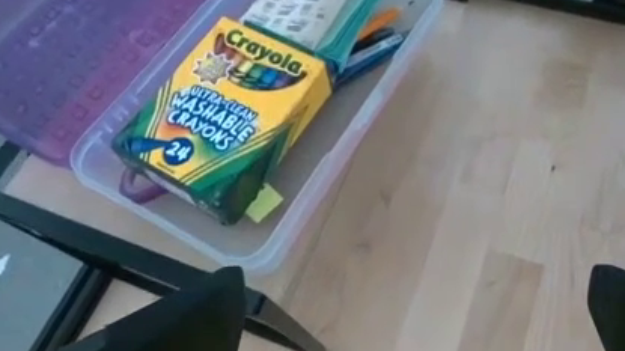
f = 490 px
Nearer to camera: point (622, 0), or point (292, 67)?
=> point (292, 67)
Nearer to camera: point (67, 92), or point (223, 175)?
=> point (223, 175)
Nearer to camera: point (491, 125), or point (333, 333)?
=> point (333, 333)
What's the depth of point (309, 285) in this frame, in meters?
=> 0.41
